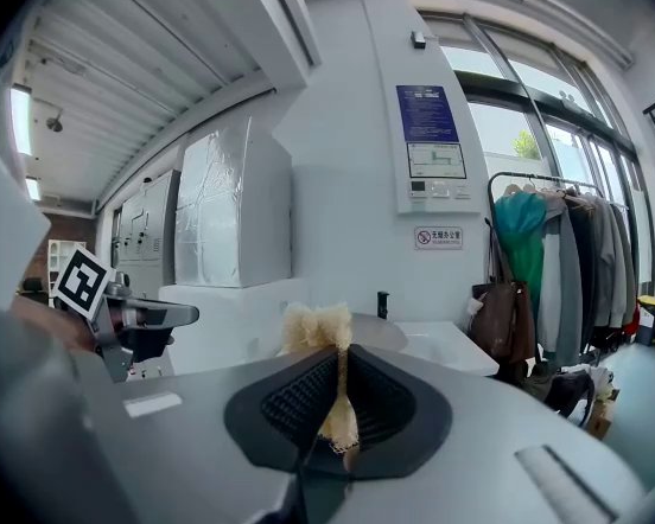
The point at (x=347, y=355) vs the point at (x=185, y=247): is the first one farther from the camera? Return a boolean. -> False
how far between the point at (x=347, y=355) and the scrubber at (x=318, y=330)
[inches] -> 1.0
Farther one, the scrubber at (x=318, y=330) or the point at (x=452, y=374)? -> scrubber at (x=318, y=330)
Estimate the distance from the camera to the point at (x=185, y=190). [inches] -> 27.2
